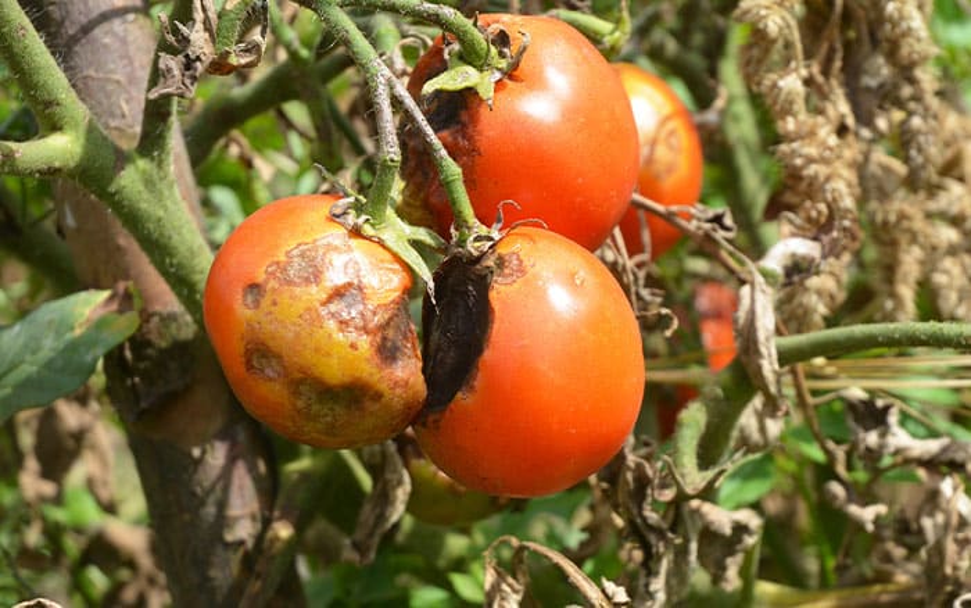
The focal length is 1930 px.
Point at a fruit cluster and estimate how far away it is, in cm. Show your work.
Pixel: (483, 307)
Edge pixels: (287, 436), (674, 99)
Apparent size = √((674 - 287)² + (436 - 99)²) = 513 px
Actual size ≈ 12.6 cm
Distance from the camera = focal length × actual size / apparent size = 1930 × 12.6 / 513 = 47.4 cm
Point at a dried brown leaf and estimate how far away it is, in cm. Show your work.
Pixel: (759, 340)
Edge pixels: (749, 265), (773, 415)
Apparent size = √((773 - 749)² + (415 - 265)²) = 152 px
Actual size ≈ 4.3 cm
Distance from the camera = focal length × actual size / apparent size = 1930 × 4.3 / 152 = 54.6 cm
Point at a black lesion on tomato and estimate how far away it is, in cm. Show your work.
Pixel: (455, 328)
Edge pixels: (434, 412), (469, 260)
Apparent size = √((469 - 434)² + (412 - 260)²) = 156 px
Actual size ≈ 3.9 cm
Distance from the camera = focal length × actual size / apparent size = 1930 × 3.9 / 156 = 48.2 cm
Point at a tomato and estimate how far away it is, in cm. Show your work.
Pixel: (540, 374)
Edge pixels: (501, 493), (579, 246)
Apparent size = √((579 - 501)² + (493 - 246)²) = 259 px
Actual size ≈ 6.3 cm
Distance from the camera = focal length × actual size / apparent size = 1930 × 6.3 / 259 = 46.9 cm
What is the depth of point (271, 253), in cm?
46.2
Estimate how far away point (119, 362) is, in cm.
59.9
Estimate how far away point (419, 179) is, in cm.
49.7
